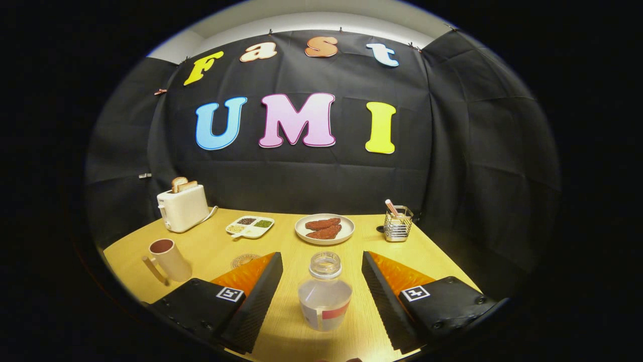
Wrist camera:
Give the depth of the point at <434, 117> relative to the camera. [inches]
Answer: Roughly 26.7 inches from the viewpoint.
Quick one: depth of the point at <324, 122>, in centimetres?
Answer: Approximately 68.1 centimetres.
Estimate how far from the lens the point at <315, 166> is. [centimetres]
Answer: Roughly 71.7 centimetres.
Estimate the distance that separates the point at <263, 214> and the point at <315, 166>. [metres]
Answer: Somewhere around 0.333 metres.
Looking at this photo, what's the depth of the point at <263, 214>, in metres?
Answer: I'd estimate 0.668 metres.
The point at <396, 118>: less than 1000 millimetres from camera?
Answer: Yes.
